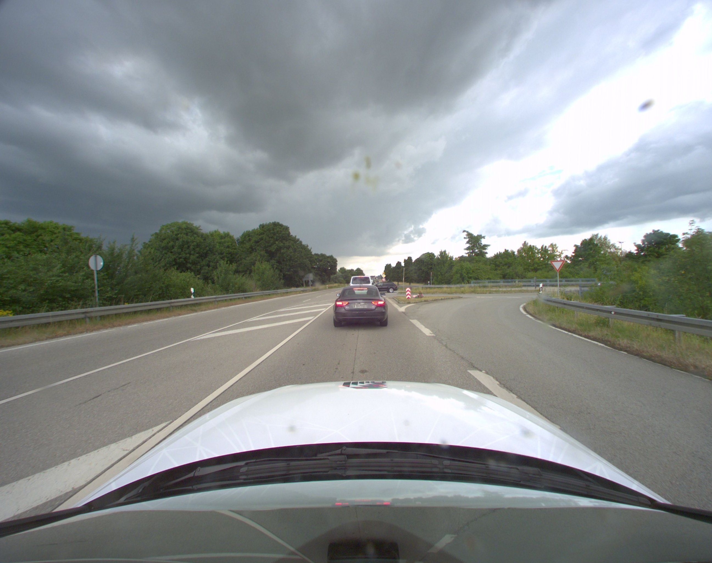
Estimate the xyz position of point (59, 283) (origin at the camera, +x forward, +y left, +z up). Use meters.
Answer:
(9.46, 10.69, -0.12)

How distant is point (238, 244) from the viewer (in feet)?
163

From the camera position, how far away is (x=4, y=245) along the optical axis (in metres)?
24.8

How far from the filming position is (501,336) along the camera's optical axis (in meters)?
7.16

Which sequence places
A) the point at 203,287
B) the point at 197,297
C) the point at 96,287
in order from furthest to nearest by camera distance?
the point at 203,287 > the point at 197,297 > the point at 96,287

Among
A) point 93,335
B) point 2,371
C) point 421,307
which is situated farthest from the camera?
point 421,307

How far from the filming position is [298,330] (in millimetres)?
8428

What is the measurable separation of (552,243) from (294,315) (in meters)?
65.6

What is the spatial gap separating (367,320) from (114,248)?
12462mm

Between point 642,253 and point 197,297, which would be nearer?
point 197,297

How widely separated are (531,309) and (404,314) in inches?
240

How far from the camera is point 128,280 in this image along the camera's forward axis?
1210 centimetres

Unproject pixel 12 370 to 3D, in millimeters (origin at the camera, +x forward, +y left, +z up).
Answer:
(4906, 6413, -1639)

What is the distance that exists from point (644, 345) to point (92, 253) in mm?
17933

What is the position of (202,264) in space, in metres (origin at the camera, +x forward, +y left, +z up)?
(36.02, 21.47, 2.07)

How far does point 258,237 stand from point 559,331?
45.4 meters

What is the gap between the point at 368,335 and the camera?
7.56 m

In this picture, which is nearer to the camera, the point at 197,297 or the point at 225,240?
the point at 197,297

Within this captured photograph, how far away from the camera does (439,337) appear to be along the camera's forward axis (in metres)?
7.16

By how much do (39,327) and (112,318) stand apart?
1.89 metres

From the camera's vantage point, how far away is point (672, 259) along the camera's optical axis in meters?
10.9

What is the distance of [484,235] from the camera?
47.5 metres

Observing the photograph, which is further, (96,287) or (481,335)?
(96,287)
